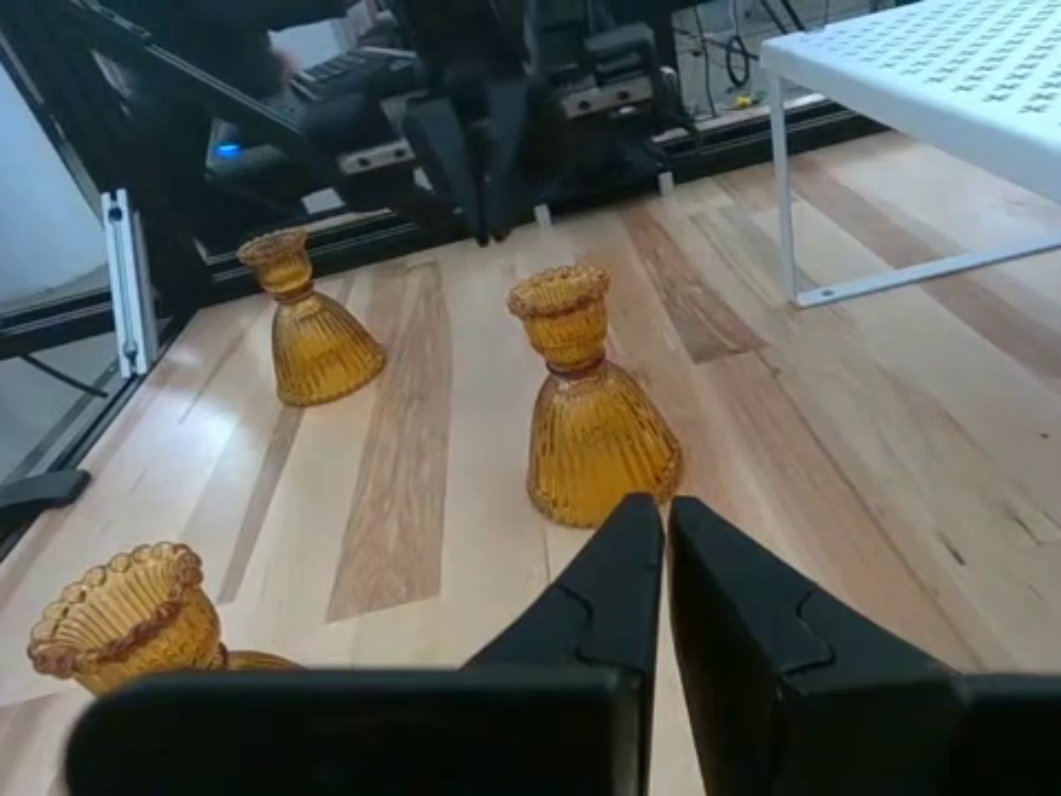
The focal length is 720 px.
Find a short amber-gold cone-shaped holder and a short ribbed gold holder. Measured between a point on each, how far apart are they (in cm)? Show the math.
Short amber-gold cone-shaped holder: at (326, 352), depth ≈ 41.9 cm
Short ribbed gold holder: at (131, 626), depth ≈ 16.4 cm
Difference in the image plane ≈ 9.5 cm
Depth difference = 41.9 - 16.4 = 25.5 cm
Total distance = sqrt(difference in the image plane^2 + depth difference^2) = sqrt(9.5^2 + 25.5^2) = 27.2 cm
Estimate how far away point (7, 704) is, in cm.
27.3
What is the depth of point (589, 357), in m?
0.272
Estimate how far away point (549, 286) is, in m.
0.263
